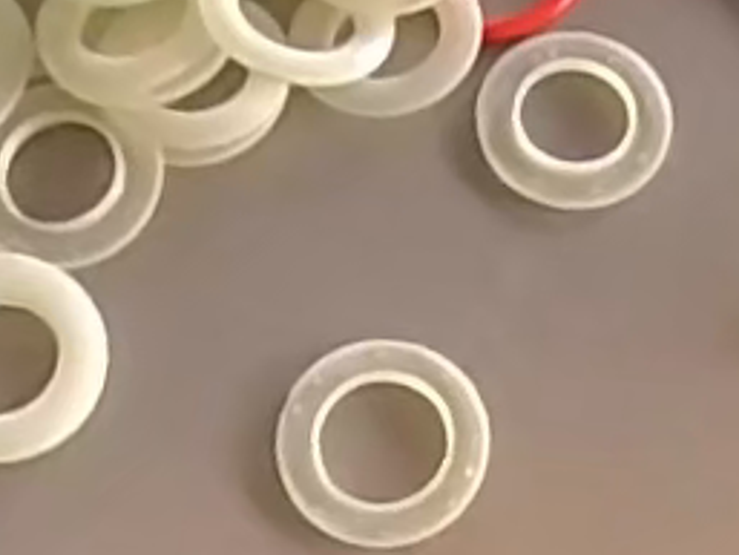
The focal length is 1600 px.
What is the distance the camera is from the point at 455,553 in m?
0.536

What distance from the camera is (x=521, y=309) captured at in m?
0.568

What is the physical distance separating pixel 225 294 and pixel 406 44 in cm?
11.3

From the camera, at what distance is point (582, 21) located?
1.961 ft

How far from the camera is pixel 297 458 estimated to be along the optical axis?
540 mm

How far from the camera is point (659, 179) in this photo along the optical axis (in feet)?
1.899

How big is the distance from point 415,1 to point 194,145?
0.315 ft

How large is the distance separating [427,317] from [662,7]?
0.151 m

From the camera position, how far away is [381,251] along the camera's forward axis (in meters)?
0.575

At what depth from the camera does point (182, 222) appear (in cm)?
57.7

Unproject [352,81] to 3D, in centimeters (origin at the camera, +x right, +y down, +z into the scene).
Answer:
(-0.6, -7.1, 58.0)

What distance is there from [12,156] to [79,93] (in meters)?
0.033

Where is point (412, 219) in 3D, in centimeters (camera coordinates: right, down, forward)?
(1.6, -2.1, 57.8)

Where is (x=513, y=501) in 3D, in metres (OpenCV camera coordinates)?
(0.049, 0.076, 0.542)

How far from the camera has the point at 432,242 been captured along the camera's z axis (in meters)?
0.576

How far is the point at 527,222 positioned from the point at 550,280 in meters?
0.023

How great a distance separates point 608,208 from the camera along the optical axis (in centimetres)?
57.6

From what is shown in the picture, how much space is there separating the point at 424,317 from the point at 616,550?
0.105 metres
